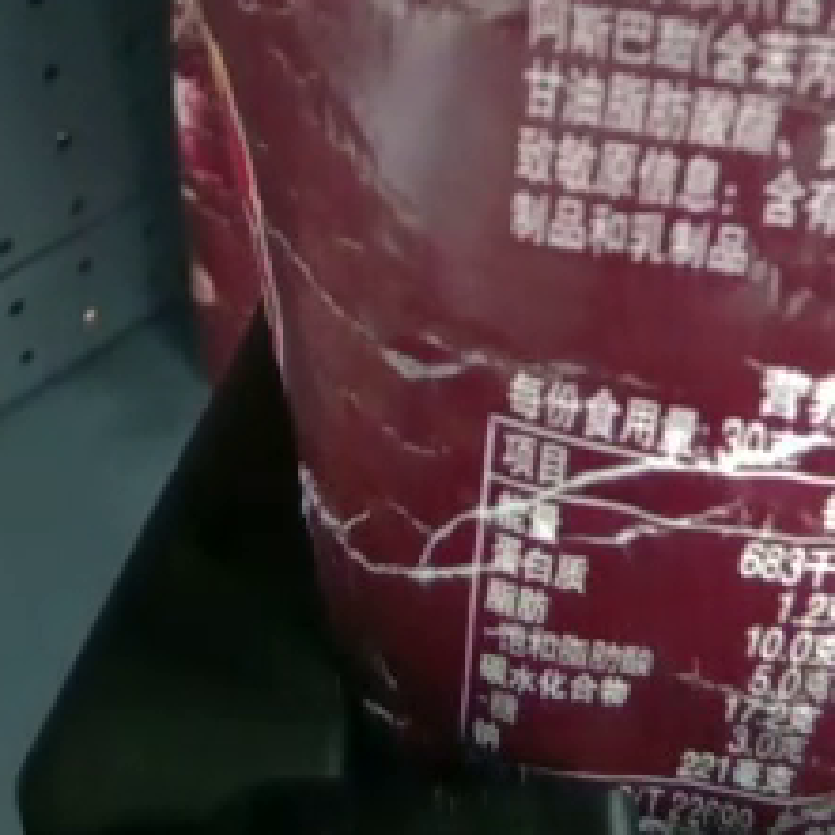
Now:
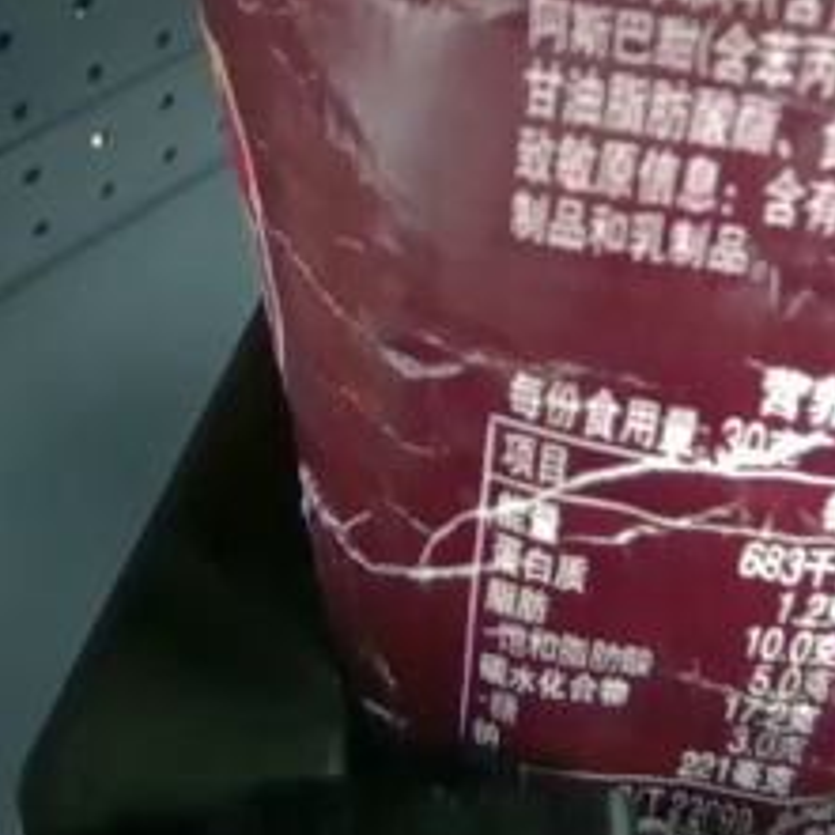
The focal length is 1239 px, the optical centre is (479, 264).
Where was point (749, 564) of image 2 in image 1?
on the gripper
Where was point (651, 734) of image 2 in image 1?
on the gripper
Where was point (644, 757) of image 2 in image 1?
on the gripper
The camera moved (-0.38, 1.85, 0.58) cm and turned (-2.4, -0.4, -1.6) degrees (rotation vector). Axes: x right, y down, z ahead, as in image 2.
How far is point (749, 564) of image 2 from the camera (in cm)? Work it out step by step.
In image 1: it moves with the camera, so can't triangulate
Depth ≈ 6.3 cm
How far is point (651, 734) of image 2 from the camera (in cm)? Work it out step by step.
In image 1: it moves with the camera, so can't triangulate
Depth ≈ 7.2 cm
